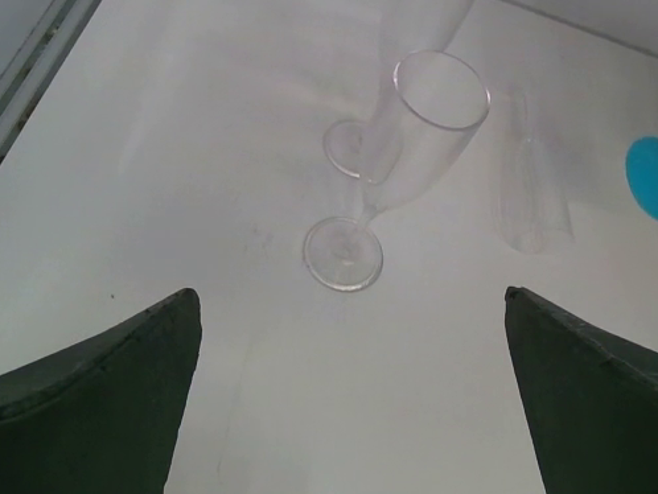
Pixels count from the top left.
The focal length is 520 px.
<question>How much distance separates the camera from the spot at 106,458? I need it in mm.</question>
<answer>96 millimetres</answer>
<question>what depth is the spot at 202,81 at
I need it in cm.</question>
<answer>49.2 centimetres</answer>
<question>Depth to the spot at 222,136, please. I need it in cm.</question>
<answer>47.0 centimetres</answer>
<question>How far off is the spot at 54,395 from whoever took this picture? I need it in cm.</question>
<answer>8.1 centimetres</answer>
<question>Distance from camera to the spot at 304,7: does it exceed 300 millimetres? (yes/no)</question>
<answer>yes</answer>
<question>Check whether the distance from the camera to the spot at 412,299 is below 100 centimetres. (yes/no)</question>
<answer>yes</answer>
